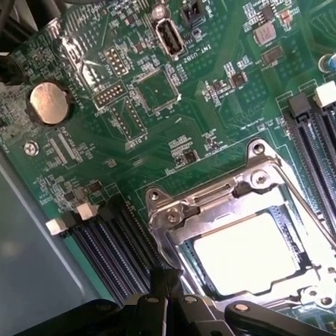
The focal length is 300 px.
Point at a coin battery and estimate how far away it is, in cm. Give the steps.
Position in the image: (50, 103)
Edge pixels: (39, 84), (62, 121)
Span in the image = sqrt((62 - 39)^2 + (121 - 84)^2) = 44 px
Actual span: about 2.0 cm
Depth = focal length * actual span / span in the image = 300 * 2.0 / 44 = 13.6 cm
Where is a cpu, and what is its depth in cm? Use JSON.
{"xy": [247, 252], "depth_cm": 15.2}
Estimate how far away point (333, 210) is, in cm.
14.3
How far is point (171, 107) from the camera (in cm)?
14.1
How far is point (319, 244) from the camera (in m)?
0.15
